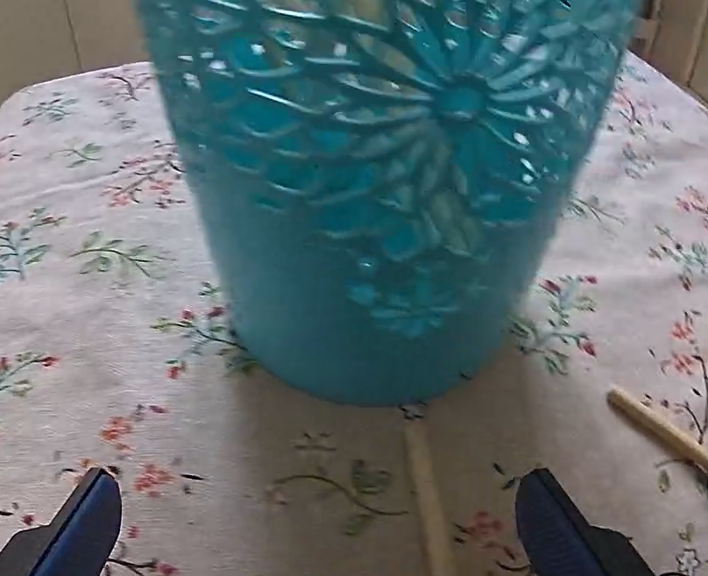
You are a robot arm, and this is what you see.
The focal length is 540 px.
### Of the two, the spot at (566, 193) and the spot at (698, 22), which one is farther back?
Looks like the spot at (698, 22).

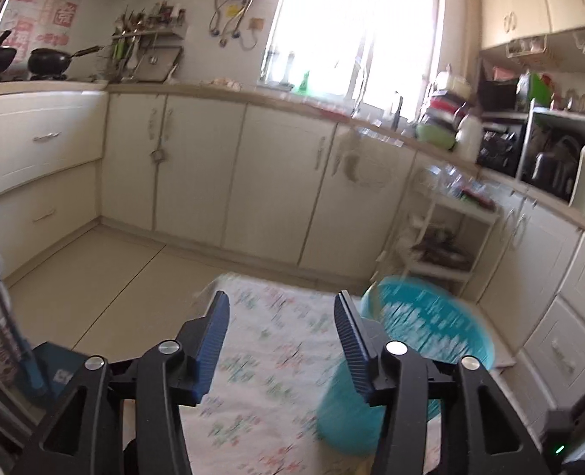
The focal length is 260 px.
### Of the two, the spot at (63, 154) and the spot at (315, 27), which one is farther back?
Looks like the spot at (315, 27).

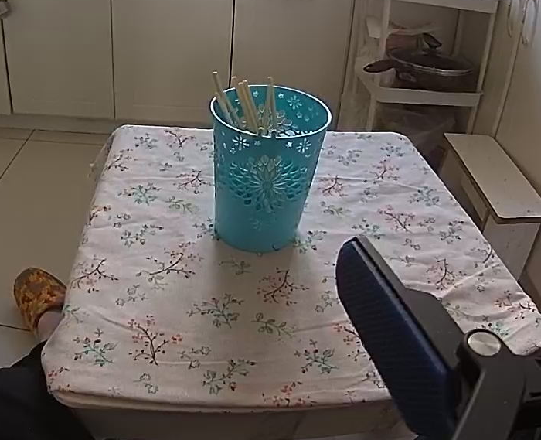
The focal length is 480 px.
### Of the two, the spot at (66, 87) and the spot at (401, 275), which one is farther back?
Looks like the spot at (66, 87).

